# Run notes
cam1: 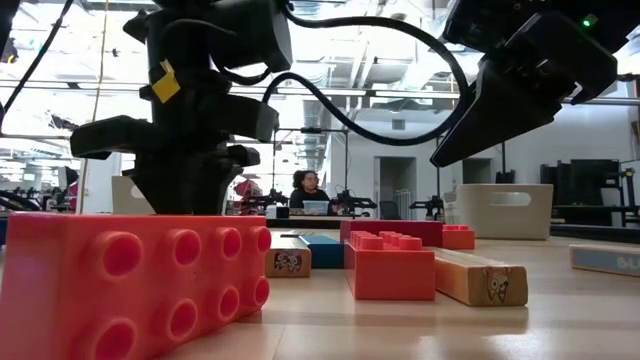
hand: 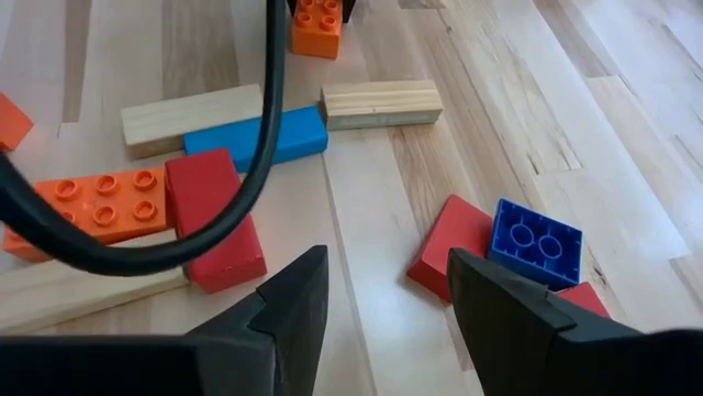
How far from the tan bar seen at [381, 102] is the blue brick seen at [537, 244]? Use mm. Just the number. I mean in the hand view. 120
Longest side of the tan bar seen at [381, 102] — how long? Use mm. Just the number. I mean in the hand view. 76
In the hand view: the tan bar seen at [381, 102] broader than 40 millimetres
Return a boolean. false
